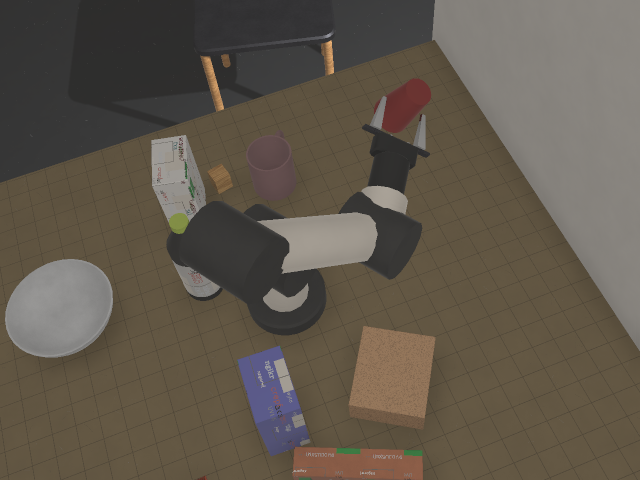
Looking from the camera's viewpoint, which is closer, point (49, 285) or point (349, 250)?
point (349, 250)

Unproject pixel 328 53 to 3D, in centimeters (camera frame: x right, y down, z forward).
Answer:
(2.6, -58.1, 232.7)

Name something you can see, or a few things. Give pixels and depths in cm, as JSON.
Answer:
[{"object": "box", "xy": [392, 377], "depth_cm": 114.9}]

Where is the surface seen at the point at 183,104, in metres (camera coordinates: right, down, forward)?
(-0.508, -0.504, 2.778)

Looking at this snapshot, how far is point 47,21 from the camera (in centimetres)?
307.1

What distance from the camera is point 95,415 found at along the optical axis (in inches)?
47.79

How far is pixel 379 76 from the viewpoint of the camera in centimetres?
155.3

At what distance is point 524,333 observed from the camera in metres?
1.234

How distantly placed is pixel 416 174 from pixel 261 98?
1.216 feet

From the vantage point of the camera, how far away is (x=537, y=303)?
126.0 centimetres

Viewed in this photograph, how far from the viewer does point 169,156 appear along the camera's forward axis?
1.273 meters

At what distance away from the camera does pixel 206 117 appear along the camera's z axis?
152.9cm

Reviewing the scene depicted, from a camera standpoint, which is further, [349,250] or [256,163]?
[256,163]

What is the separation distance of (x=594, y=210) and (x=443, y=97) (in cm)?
44.5

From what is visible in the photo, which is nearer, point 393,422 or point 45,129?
point 393,422

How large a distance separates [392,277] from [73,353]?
540 mm

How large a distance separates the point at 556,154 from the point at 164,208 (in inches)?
26.52

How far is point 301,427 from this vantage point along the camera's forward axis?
1092 millimetres
